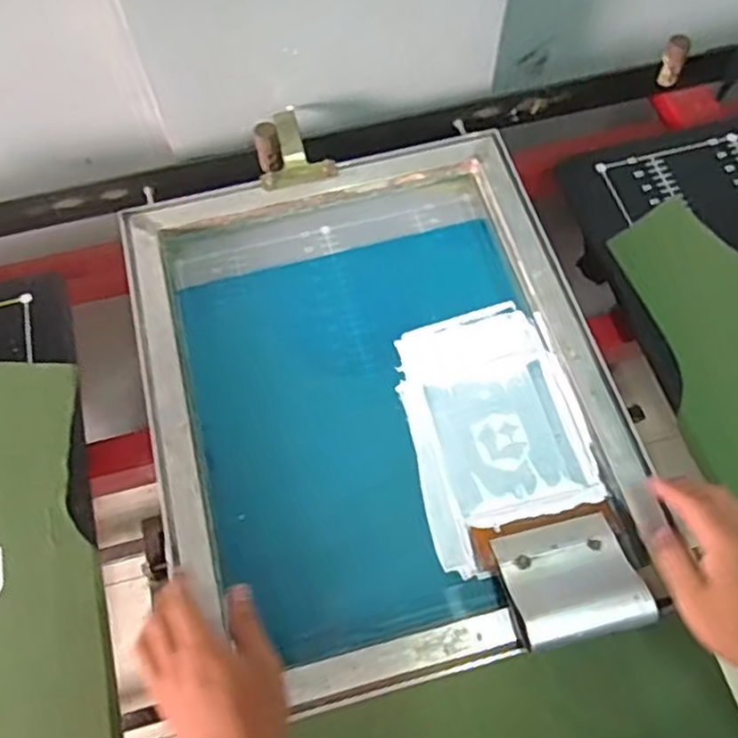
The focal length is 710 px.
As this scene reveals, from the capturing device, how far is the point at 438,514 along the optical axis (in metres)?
0.63

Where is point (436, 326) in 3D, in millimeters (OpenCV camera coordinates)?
(68, -43, 712)

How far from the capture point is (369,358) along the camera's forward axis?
2.308 ft

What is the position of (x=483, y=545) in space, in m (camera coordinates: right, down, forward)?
(0.097, 0.149, 0.598)

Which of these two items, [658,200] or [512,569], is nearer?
[512,569]

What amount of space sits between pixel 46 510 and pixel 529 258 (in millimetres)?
520

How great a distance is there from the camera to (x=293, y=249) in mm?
762

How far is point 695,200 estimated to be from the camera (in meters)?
0.79

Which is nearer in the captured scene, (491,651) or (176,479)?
(491,651)

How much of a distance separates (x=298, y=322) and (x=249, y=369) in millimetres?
71

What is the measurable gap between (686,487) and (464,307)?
0.920 feet

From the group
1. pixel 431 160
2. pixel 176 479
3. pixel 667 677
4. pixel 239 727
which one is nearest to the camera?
pixel 239 727

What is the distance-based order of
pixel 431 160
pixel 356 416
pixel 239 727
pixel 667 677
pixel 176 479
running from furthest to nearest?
pixel 431 160
pixel 356 416
pixel 176 479
pixel 667 677
pixel 239 727

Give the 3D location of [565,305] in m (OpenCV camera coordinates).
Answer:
(0.193, -0.063, 0.694)

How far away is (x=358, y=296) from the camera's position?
2.391ft

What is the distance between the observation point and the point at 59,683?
0.58m

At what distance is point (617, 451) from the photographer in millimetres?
624

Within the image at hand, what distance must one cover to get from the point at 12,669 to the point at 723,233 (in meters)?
0.82

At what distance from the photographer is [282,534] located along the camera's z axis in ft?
2.04

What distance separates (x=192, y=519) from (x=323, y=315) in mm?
245

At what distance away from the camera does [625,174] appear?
31.74 inches

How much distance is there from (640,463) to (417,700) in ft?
0.90

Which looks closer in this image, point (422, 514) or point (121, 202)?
point (422, 514)
